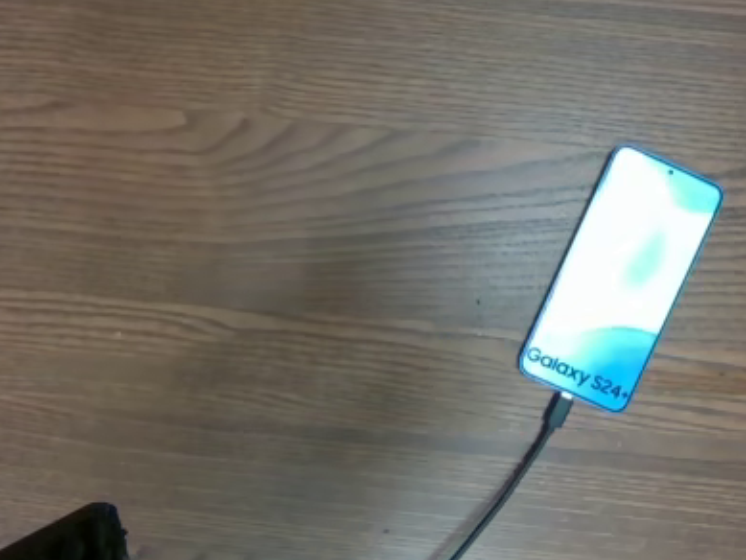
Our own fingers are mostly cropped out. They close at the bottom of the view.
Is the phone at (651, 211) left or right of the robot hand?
right
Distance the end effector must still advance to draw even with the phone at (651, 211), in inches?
12.2 in
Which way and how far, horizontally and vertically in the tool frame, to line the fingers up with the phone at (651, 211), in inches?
right by 5.5 in, down by 1.6 in
